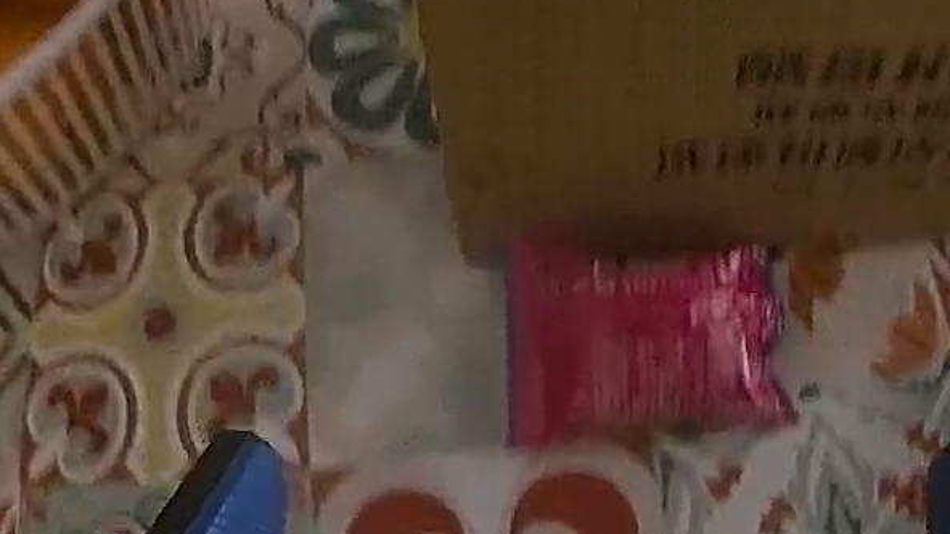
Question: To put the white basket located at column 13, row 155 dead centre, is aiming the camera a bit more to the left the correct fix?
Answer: yes

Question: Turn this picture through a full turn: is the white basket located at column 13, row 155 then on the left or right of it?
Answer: left

